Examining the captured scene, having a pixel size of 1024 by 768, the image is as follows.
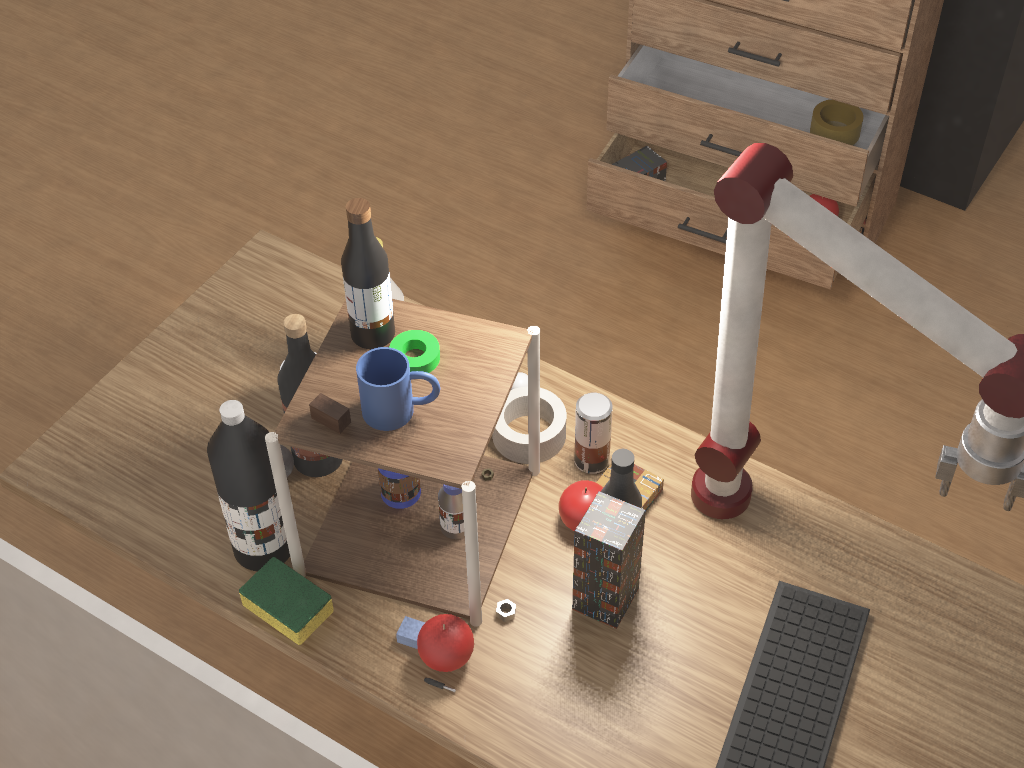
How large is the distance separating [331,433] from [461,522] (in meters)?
0.310

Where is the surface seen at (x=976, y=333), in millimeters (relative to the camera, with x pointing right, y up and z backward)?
(532, 58, -1761)

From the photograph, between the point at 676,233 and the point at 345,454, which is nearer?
the point at 345,454

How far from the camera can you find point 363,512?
2252mm

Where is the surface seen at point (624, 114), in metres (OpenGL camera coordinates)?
(0.238, 0.571, -3.259)

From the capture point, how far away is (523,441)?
2.286 meters

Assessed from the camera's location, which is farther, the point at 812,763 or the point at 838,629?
the point at 838,629

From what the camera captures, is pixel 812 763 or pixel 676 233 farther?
pixel 676 233

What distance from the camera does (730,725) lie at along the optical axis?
201.6cm

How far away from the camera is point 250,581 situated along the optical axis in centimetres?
214.2

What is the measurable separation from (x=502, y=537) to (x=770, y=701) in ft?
1.469

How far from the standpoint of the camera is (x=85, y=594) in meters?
1.717

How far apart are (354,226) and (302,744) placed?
648mm

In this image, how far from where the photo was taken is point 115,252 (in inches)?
139.71

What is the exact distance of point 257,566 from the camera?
218.9 cm

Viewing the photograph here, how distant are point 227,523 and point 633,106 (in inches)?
58.71

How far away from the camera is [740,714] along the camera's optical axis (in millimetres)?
2025
